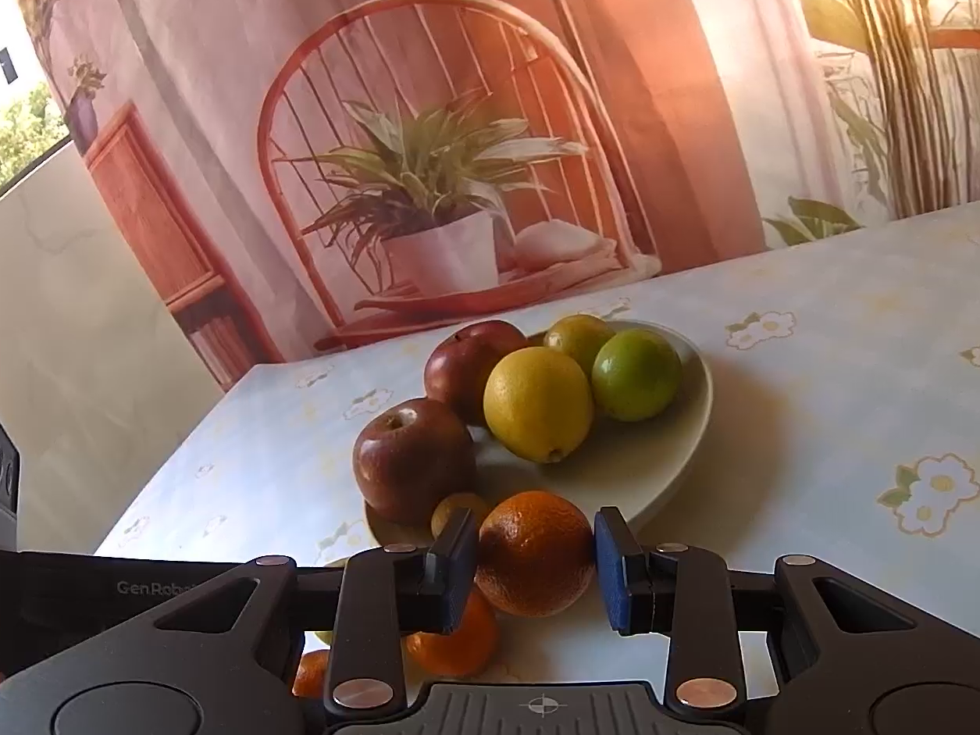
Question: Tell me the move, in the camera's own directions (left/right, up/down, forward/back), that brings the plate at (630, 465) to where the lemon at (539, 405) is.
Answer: 4.5 cm left; 3.0 cm up; 0.4 cm back

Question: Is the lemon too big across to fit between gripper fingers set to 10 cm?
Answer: no

